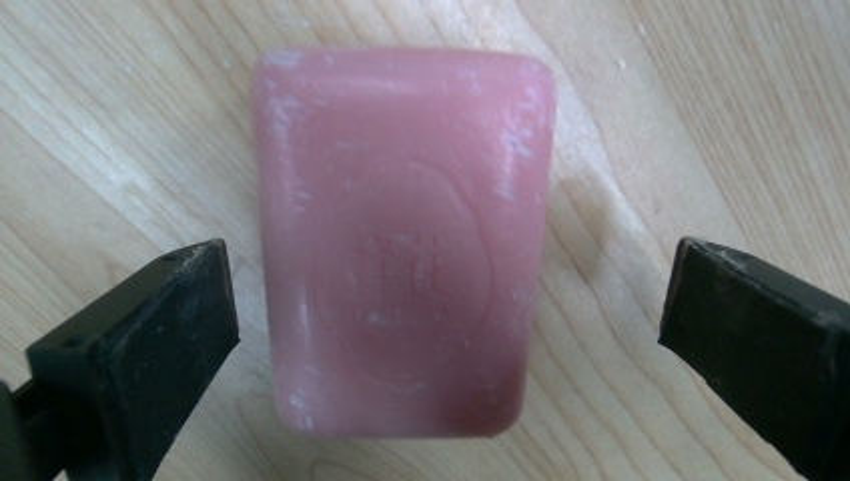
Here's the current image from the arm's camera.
The pink soap bar: how wide, in mm? A rough figure will do. Tell me briefly. Answer: A gripper closing on the pink soap bar needs an opening of about 47 mm.
Give me the depth of the pink soap bar. Answer in mm. A rough figure will do. Tell me briefly. Answer: The pink soap bar is at a depth of 71 mm.
Quick question, how long is the pink soap bar, in mm? A rough figure will do. Tell me briefly. Answer: The overall length of the pink soap bar works out to 69 mm.
